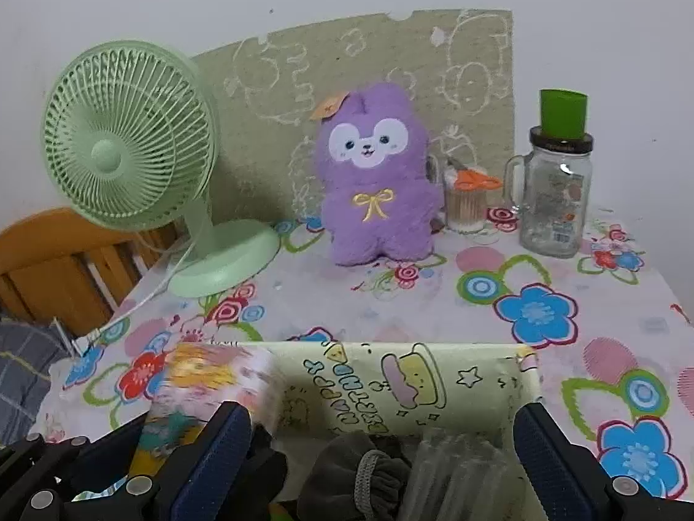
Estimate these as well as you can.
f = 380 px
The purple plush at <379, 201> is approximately 12.0 cm in width.
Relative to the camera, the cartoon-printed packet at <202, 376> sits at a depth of 13.3 cm.
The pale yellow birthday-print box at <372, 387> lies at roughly 21.2 cm from the camera.
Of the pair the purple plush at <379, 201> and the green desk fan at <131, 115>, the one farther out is the purple plush.
